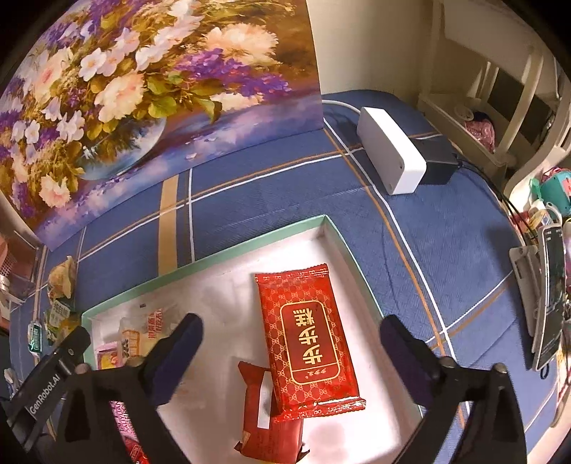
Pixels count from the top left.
Looking at this photo, what's the depth of point (347, 292)?
A. 26.8 cm
B. 41.9 cm
C. 65.7 cm
D. 17.1 cm
D
Looking at this photo, what's the depth of the mint-rimmed box seen at (228, 251)?
A. 36.7 cm
B. 25.2 cm
C. 17.3 cm
D. 11.8 cm
C
Looking at this photo, what's the depth of point (125, 155)?
A. 21.2 cm
B. 46.2 cm
A
